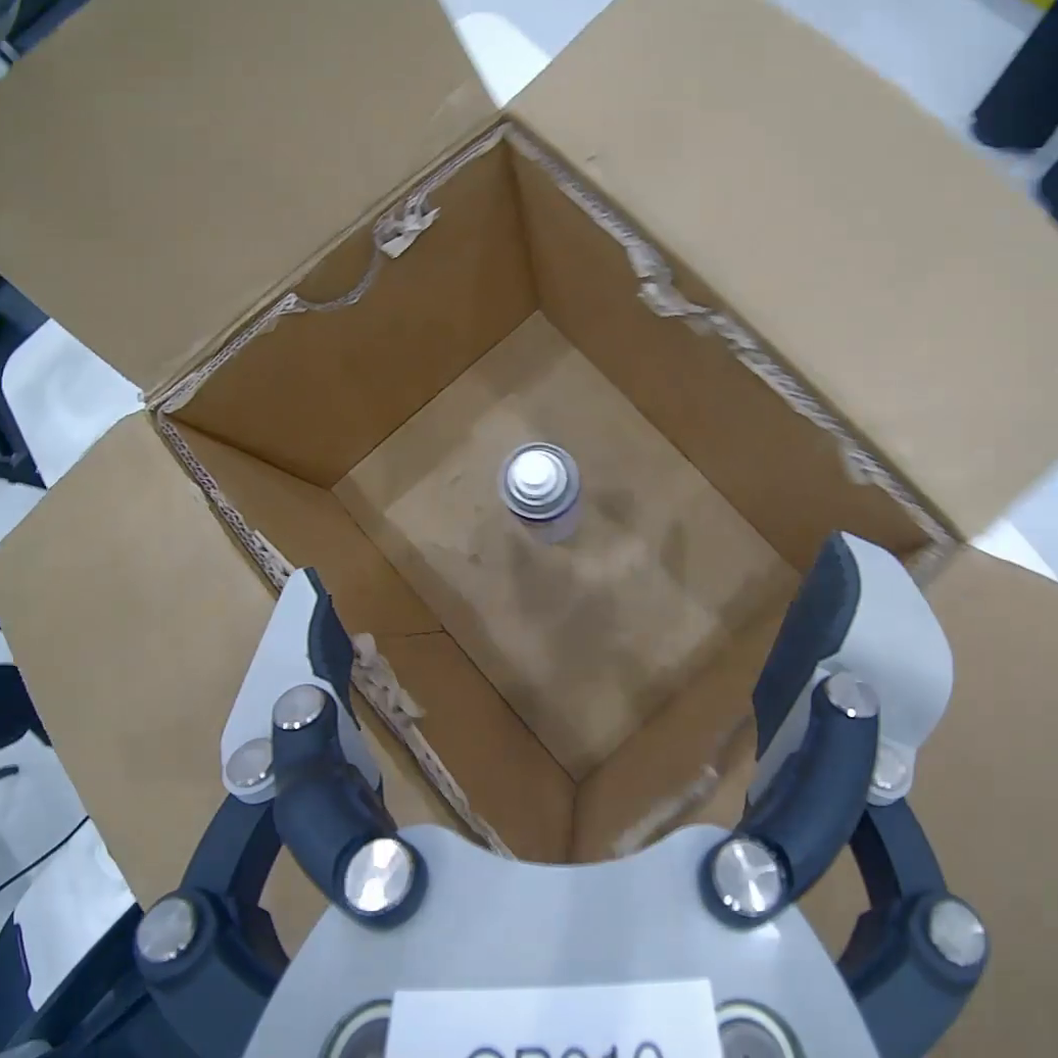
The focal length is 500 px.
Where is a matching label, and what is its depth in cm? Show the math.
Pixel: (551, 1022)
Edges: (391, 1018), (716, 1018)
Apparent span = 716 - 391 = 325 px
Real span ≈ 3.2 cm
Depth = focal length · real span / apparent span = 500 · 3.2 / 325 = 4.9 cm
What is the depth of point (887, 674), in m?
0.076
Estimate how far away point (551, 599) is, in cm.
35.6
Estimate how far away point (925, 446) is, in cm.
20.0
